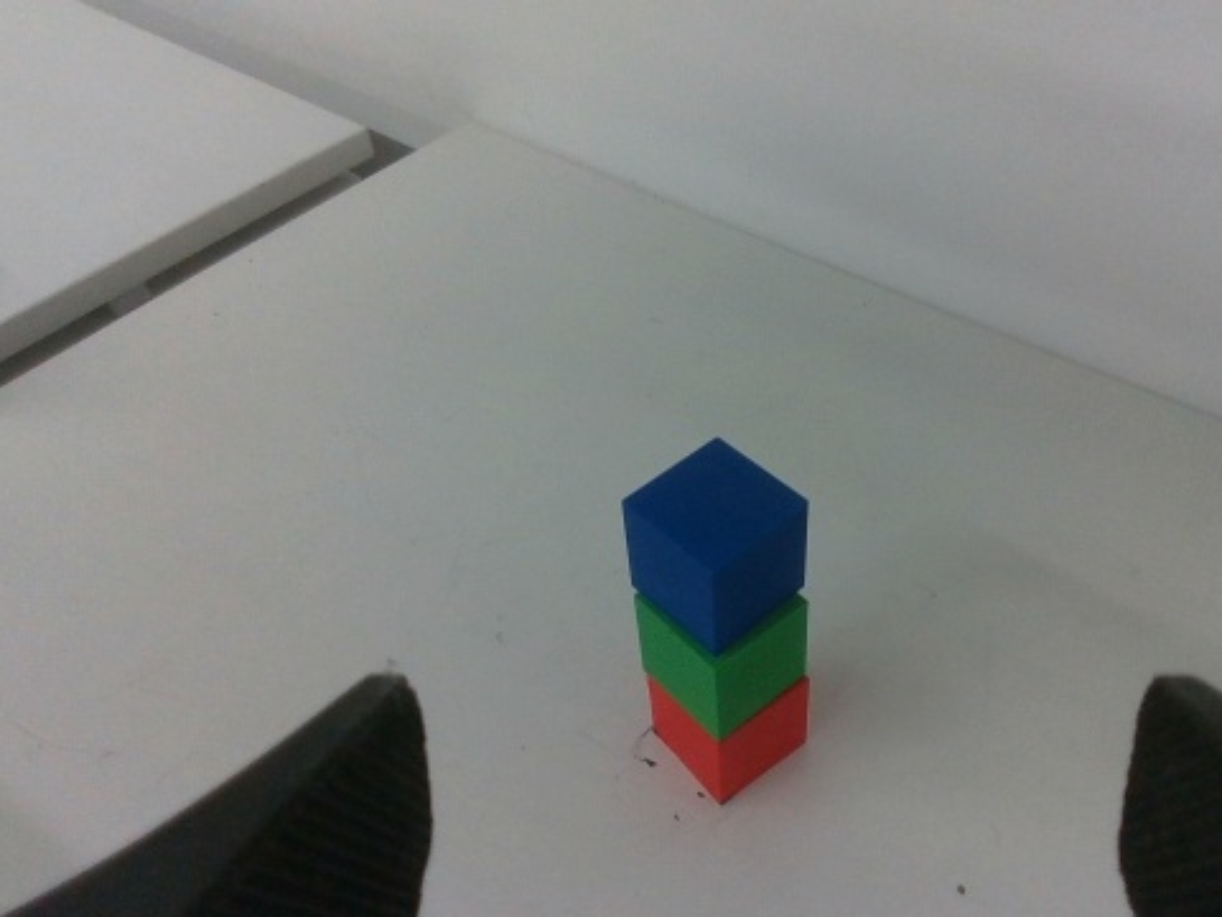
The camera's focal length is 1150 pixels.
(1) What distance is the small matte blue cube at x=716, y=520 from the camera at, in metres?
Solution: It's about 0.41 m away.
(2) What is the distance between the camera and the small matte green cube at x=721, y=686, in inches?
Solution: Depth: 17 in.
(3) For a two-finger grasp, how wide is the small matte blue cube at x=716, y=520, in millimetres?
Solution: 71 mm, roughly.
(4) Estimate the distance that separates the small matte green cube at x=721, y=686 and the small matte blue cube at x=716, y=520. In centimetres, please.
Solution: ~7 cm
